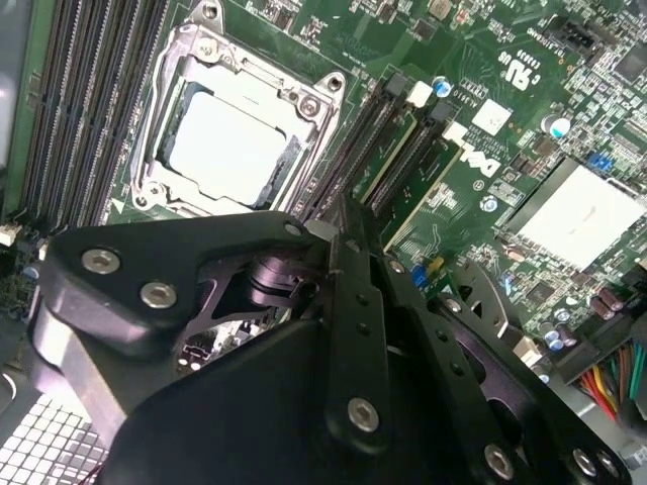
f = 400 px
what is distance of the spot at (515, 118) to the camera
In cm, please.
17.4
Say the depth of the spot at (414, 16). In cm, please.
15.5
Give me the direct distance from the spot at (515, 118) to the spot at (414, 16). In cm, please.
6.2
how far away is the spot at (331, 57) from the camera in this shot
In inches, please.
6.4
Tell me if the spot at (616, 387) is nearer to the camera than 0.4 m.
Yes.
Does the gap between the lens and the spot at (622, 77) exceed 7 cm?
Yes.
